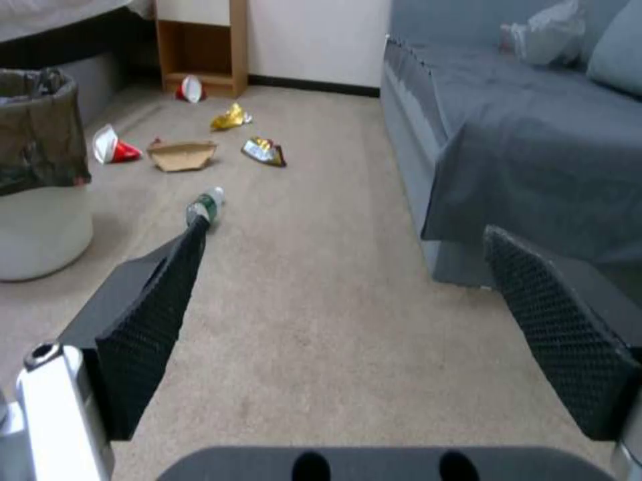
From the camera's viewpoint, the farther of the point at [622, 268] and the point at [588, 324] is the point at [622, 268].
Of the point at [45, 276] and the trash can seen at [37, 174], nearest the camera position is the trash can seen at [37, 174].
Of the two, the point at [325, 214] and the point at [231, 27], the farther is the point at [231, 27].
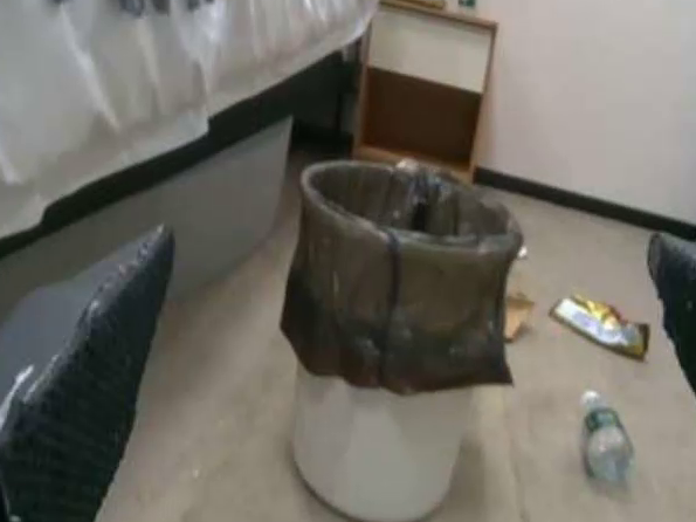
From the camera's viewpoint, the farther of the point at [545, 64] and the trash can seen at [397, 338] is the point at [545, 64].
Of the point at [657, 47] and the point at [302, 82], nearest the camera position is the point at [302, 82].
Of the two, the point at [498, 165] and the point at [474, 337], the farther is the point at [498, 165].
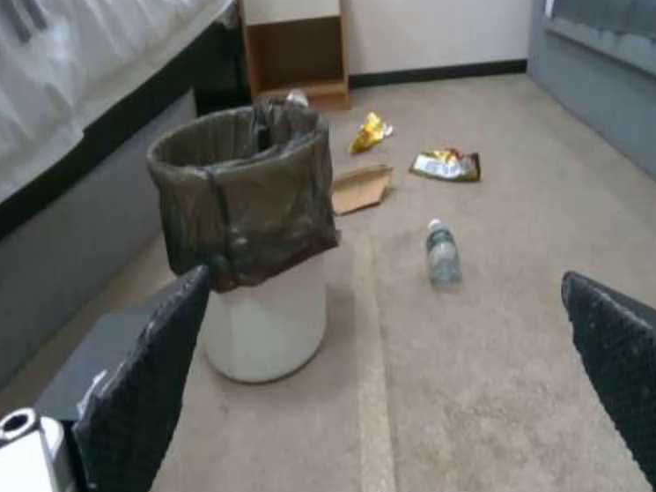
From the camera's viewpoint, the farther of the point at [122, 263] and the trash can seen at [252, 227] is the point at [122, 263].
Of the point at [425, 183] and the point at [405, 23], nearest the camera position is the point at [425, 183].
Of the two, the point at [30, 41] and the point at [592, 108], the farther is the point at [592, 108].
